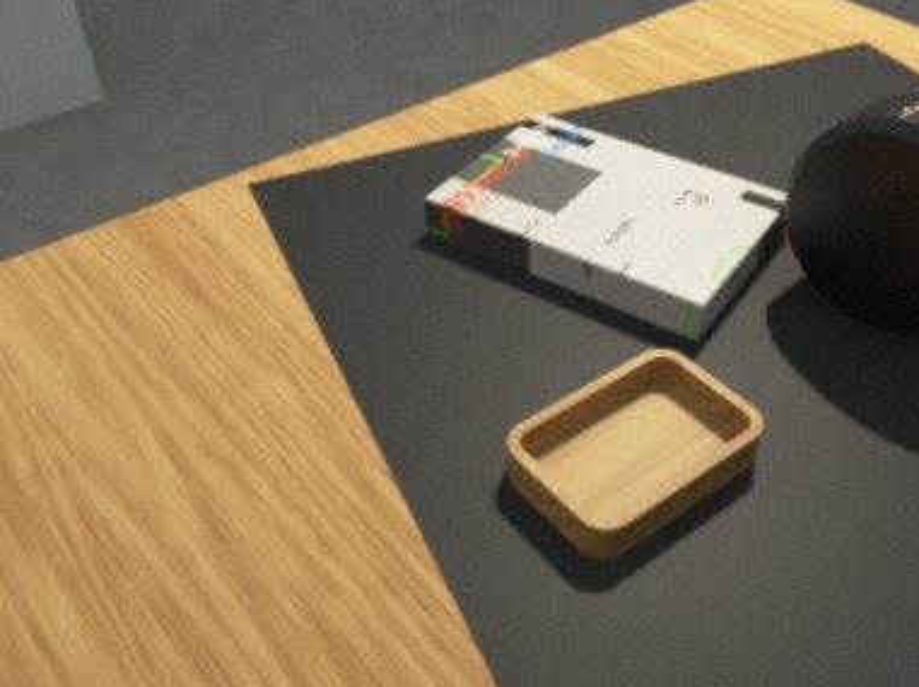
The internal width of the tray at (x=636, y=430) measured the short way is 44 millimeters.
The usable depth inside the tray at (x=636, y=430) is 11 millimeters.
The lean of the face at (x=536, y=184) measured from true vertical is 90°.
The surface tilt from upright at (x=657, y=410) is 90°.
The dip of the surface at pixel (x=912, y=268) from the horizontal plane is 90°.
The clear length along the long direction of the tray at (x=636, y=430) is 70 millimeters.
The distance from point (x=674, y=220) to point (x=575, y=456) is 129 millimeters.
